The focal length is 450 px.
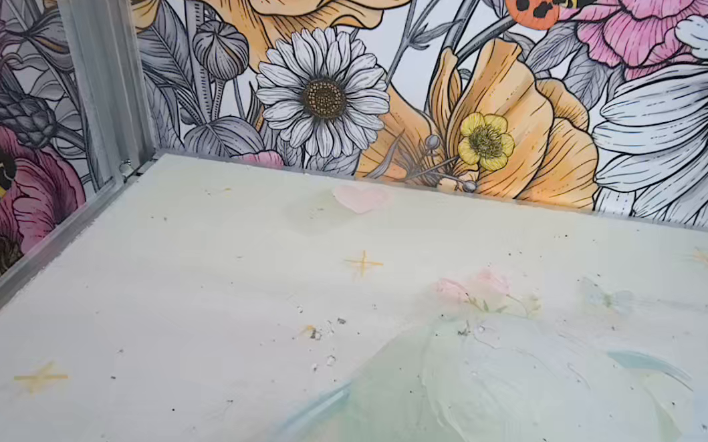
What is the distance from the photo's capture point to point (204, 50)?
459 mm

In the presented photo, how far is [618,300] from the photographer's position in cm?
32.5

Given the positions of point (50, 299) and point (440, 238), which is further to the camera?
point (440, 238)

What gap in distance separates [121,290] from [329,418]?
0.526 feet

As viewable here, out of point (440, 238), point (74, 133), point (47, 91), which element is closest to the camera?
point (440, 238)

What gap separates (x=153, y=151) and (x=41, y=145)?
10.5 centimetres

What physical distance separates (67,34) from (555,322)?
44.8cm

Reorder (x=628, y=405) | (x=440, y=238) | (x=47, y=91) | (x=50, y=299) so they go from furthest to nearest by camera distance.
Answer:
(x=47, y=91) → (x=440, y=238) → (x=50, y=299) → (x=628, y=405)

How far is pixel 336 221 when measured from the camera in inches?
15.31

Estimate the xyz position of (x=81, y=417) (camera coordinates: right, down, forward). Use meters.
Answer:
(-0.128, 0.089, 0.233)

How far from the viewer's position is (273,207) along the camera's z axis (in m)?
0.400

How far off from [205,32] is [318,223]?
0.669ft

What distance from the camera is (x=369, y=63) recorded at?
43.9 cm

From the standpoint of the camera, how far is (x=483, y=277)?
0.339m

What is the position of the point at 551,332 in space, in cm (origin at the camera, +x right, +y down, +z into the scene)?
(13.8, 7.3, 29.3)

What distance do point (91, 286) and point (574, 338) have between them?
0.317 metres

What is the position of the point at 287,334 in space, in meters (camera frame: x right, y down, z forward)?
(-0.039, 0.066, 0.283)

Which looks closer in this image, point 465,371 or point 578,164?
point 465,371

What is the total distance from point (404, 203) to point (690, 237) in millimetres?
292

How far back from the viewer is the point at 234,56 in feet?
1.500

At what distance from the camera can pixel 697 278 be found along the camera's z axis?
35.4 centimetres

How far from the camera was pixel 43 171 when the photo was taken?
41.4 centimetres

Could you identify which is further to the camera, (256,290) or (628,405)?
(256,290)
